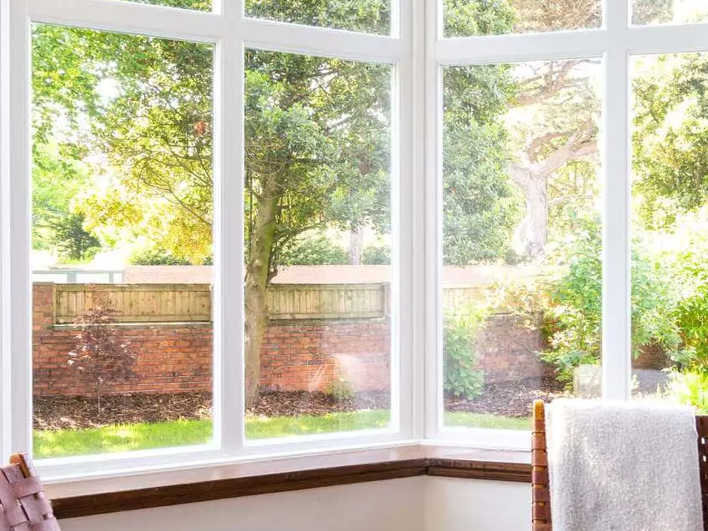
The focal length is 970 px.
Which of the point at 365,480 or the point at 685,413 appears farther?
the point at 365,480

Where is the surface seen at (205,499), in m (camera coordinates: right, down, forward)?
(-0.44, 0.70, 2.88)

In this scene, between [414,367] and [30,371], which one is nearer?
[30,371]

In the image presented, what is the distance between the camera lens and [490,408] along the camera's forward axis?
3306 millimetres

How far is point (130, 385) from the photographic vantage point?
9.71ft

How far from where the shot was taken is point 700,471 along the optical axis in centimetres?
262

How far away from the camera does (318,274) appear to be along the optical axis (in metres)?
3.23

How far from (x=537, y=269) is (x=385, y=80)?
2.76 ft

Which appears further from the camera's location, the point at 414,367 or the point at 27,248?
the point at 414,367

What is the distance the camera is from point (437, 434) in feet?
11.0

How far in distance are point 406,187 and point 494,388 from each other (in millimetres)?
756

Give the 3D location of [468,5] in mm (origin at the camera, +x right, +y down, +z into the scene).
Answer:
(396, -895, 3320)

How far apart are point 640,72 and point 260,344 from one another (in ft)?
4.99

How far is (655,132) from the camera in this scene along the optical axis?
3094 mm

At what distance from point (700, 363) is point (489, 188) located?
0.90 meters

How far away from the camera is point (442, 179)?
3368mm

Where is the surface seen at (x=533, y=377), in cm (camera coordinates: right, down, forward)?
(61, 38, 324)

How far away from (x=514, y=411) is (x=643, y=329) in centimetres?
52

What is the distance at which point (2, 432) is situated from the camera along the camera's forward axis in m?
2.73

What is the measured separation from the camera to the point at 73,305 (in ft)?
9.39

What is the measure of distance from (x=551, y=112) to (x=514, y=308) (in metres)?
0.67
